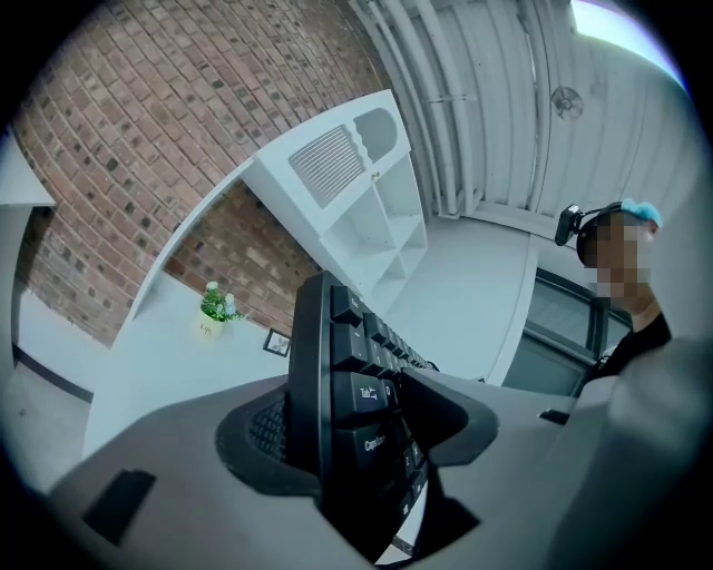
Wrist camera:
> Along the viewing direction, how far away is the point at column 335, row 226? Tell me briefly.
Around 84.1 cm.
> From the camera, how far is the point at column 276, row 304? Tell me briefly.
82.6 cm, roughly.
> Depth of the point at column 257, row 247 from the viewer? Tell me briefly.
Approximately 66.8 cm.
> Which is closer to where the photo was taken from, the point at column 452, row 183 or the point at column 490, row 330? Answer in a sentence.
That would be the point at column 490, row 330.
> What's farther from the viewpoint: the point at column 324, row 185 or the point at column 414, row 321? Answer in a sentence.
It's the point at column 414, row 321.
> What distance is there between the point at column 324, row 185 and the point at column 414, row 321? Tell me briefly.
Around 113.6 cm, point to point.
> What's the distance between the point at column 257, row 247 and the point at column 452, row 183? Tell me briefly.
Estimated: 150.1 cm.
